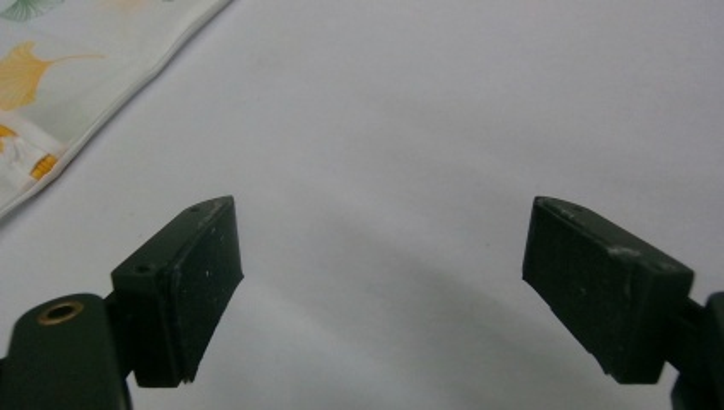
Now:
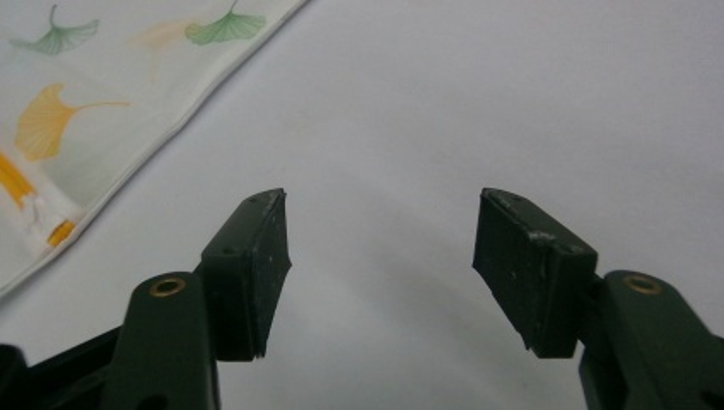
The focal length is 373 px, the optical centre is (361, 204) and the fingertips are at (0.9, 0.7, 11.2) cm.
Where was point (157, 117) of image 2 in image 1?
[132, 64]
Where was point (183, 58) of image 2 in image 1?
[154, 14]
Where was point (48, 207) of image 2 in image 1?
[28, 144]
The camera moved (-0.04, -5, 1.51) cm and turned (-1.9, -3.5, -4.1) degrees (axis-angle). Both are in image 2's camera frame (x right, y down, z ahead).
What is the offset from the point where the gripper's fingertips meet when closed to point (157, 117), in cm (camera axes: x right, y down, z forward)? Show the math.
In image 1: (132, 64)
Lens distortion: small
Corrected for the turn = (132, 64) rotated by (1.9, 3.5, 4.1) degrees = (170, 40)
Parallax in y = 40 - 117 = -77 px
Pixels from centre = 40 - 204 = -164 px
Depth = (focal length * move down - pixels from centre * move ahead) / parallax = (373 * (-5) - (-164) * 1.51) / (-77) = (-1865 - (-247.64)) / (-77) = -1617.36 / (-77) = 21.0 cm
Right of the camera = (x - centre x) * depth / focal length = (157 - 361) * 21.0 / 373 = -11.5 cm
Down from the camera = (y - centre y) * depth / focal length = (117 - 204) * 21.0 / 373 = -4.9 cm
From the fingertips = (right, down, depth) - fingertips = (-11.5, -4.9, 21.0) - (0.9, 0.7, 11.2) = (-12.4, -5.6, 9.8) cm
Is that point where the fingertips would close? no
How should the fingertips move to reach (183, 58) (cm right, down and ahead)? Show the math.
In image 1: (154, 14)
Lens distortion: small
Corrected for the turn = (154, 14) rotated by (1.9, 3.5, 4.1) degrees = (194, -9)
Parallax in y = -9 - 58 = -67 px
Pixels from centre = -9 - 204 = -213 px
Depth = (focal length * move down - pixels from centre * move ahead) / parallax = (373 * (-5) - (-213) * 1.51) / (-67) = (-1865 - (-321.63)) / (-67) = -1543.37 / (-67) = 23.0 cm
Right of the camera: about -11.1 cm
Down from the camera: about -9.1 cm
From the fingertips = (right, down, depth) - fingertips = (-11.1, -9.1, 23.0) - (0.9, 0.7, 11.2) = (-12.0, -9.8, 11.8) cm
Is that point where the fingertips would close? no
